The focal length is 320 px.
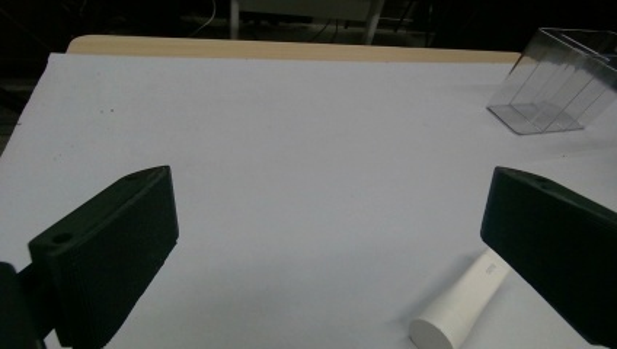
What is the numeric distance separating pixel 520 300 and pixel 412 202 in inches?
3.94

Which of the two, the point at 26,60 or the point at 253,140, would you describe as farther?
the point at 26,60

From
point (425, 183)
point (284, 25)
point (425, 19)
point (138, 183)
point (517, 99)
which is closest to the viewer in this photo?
point (138, 183)

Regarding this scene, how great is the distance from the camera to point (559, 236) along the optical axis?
7.2 centimetres

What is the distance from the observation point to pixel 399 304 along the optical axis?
0.20 m

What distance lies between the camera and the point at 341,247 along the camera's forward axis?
22.4 cm

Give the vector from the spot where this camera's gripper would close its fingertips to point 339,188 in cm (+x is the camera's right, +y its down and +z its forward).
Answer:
(1.6, 0.9, 15.3)

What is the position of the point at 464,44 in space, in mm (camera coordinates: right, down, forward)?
(659, -551, 1323)

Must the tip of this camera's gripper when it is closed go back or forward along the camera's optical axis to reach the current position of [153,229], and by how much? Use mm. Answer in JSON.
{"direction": "back", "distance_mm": 37}

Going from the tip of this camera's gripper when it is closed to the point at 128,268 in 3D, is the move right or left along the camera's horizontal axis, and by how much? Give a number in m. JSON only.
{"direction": "left", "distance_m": 0.048}

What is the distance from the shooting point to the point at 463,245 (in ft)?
0.80

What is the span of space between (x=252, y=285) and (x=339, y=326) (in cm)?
5.7

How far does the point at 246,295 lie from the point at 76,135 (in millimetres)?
194

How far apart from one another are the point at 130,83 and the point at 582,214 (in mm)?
358

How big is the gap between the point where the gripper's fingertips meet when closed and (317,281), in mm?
112

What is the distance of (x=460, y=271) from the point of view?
8.93 inches

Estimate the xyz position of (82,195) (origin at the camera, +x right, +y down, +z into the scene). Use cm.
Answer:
(-15.6, 1.4, 21.6)

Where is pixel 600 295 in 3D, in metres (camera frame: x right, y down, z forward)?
(0.060, 0.025, 0.065)

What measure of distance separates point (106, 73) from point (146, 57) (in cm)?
5.0

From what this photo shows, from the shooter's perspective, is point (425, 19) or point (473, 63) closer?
point (473, 63)

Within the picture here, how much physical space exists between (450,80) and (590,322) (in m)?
0.44

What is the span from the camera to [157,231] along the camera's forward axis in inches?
3.00

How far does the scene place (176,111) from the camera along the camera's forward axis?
0.30 m

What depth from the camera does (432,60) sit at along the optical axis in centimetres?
52.8

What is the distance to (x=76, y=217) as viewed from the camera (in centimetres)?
6.1

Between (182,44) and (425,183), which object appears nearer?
(425,183)

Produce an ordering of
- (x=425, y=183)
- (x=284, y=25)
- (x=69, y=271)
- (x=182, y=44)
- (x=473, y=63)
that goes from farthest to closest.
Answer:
(x=284, y=25) > (x=473, y=63) > (x=182, y=44) > (x=425, y=183) > (x=69, y=271)
